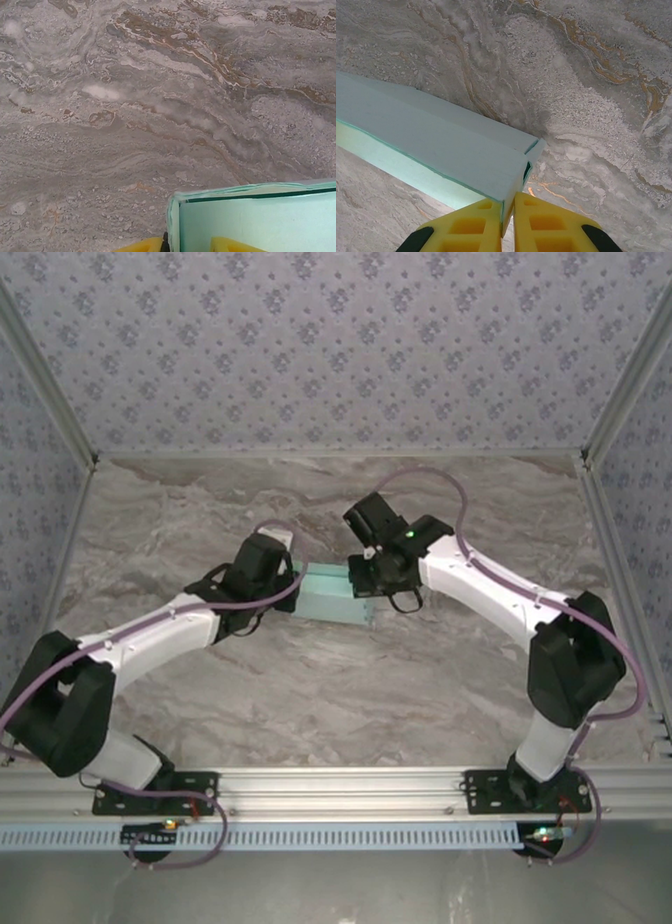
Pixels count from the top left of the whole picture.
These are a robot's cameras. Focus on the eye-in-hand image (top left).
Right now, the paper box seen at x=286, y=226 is 3.8 cm from the gripper tips.
